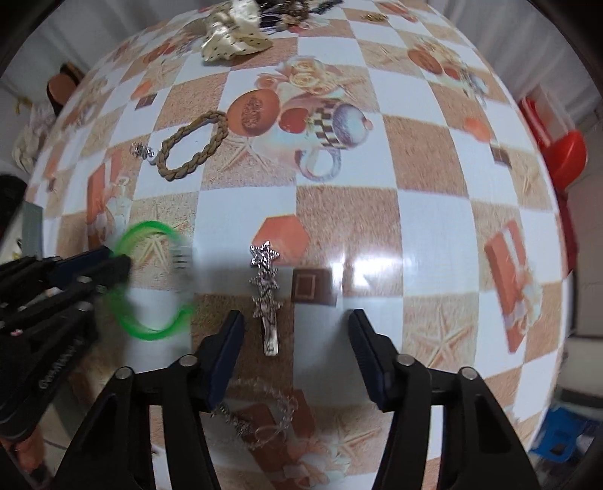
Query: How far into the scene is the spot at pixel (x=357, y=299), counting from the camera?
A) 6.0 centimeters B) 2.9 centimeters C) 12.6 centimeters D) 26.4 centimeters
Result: C
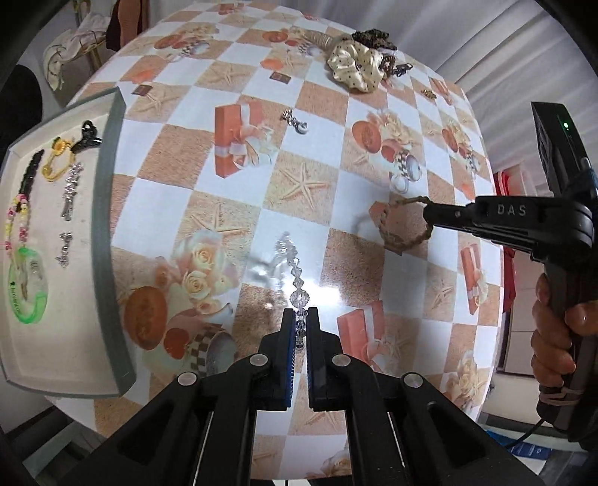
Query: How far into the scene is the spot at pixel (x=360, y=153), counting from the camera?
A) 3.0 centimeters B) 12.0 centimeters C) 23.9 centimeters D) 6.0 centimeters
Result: C
